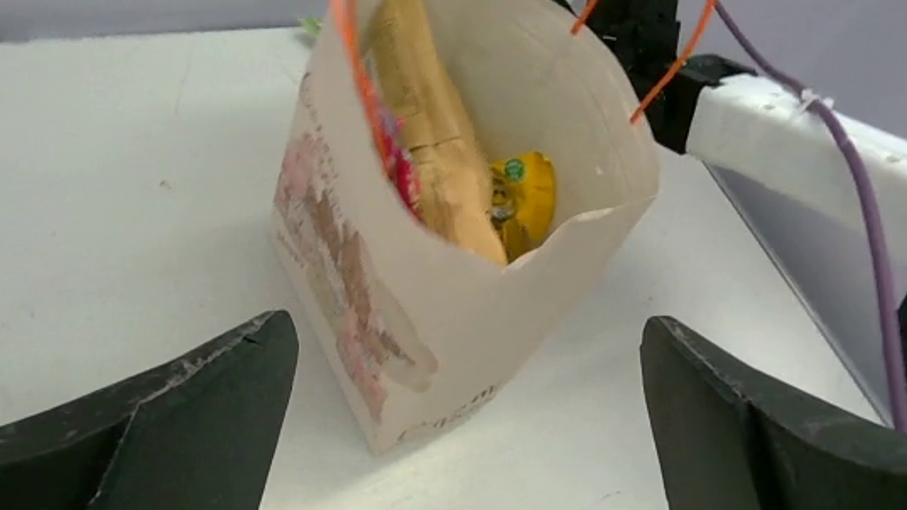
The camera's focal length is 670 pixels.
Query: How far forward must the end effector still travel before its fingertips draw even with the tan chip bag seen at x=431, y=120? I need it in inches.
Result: 7.9 in
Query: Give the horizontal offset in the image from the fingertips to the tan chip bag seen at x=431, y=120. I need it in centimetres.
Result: left 2.7 cm
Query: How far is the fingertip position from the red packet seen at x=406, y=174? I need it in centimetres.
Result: 16.5 cm
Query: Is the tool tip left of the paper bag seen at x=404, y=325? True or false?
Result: false
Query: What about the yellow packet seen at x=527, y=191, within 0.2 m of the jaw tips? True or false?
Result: false
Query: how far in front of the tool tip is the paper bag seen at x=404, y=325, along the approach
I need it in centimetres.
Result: 11.2 cm
